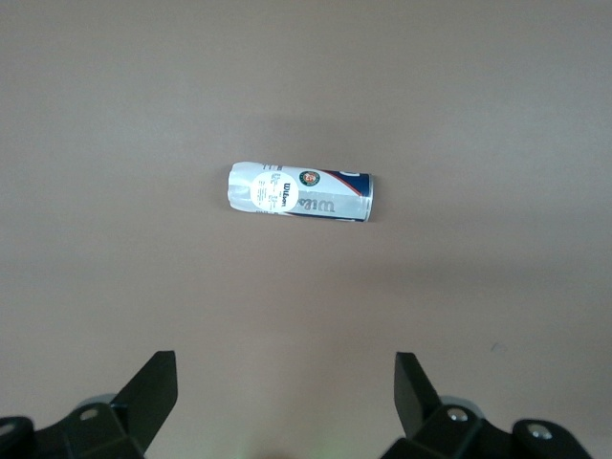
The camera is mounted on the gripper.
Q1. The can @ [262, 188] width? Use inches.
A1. Close to 2.7 in.

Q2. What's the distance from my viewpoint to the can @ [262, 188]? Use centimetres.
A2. The can @ [262, 188] sits about 53.2 cm away.

